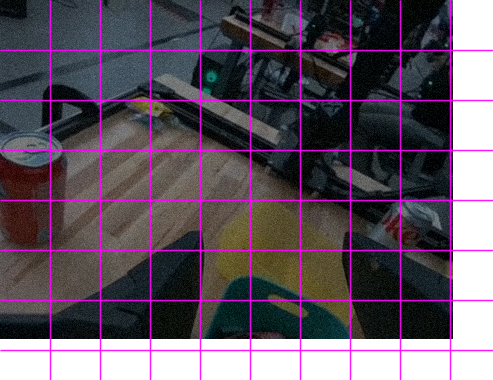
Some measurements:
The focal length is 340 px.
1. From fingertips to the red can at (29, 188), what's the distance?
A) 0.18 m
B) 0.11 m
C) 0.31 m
C
